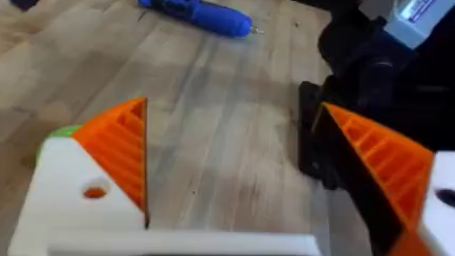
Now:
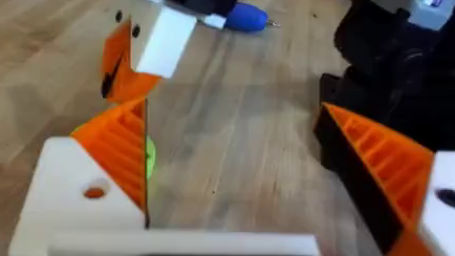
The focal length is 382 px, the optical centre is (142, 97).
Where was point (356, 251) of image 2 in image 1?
[330, 254]
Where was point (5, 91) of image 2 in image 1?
out of view
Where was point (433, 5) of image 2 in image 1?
[410, 20]
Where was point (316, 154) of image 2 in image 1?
[293, 158]
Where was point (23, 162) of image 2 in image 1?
[3, 154]
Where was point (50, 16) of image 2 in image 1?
[35, 8]
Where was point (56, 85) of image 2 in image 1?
[38, 78]
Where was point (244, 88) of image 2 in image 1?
[227, 91]
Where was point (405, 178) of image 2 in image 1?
on the gripper
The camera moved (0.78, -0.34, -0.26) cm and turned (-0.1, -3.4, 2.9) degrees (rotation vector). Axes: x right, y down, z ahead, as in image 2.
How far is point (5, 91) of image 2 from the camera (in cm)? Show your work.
Match in image 1: out of view, so can't triangulate
Depth by eye ≈ 46.3 cm
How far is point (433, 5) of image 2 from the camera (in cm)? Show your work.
Match in image 1: (410, 20)
Lens distortion: small
With the camera's turn undone = (410, 20) rotated by (0.1, 3.4, -2.9) degrees = (441, 1)
Parallax in x = 441 - 433 = 8 px, too small to triangulate
Depth by eye ≈ 33.6 cm
